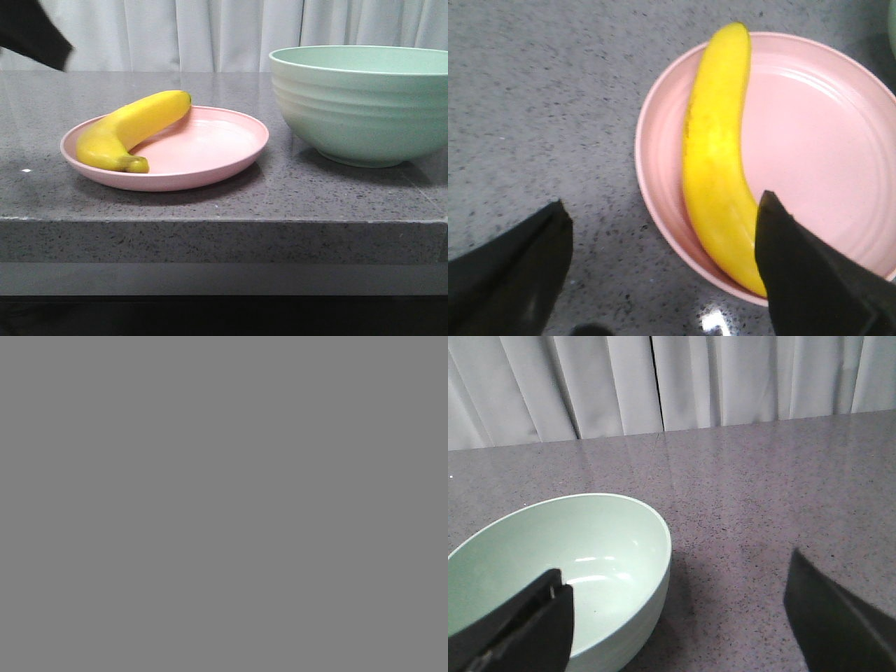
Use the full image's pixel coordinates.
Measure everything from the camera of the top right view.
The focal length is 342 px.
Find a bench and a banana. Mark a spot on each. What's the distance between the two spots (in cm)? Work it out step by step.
Bench: pixel (540, 104), depth ≈ 26.0 cm
Banana: pixel (718, 160), depth ≈ 20.6 cm
Gap in the image plane ≈ 13.3 cm
Depth gap = 26.0 - 20.6 = 5.4 cm
Straight-line distance = √(gap in the image plane² + depth gap²) = √(13.3² + 5.4²) = 14.4 cm
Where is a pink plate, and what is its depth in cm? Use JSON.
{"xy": [812, 132], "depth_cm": 26.3}
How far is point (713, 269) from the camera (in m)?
0.206
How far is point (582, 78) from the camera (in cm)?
27.3
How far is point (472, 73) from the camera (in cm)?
26.7
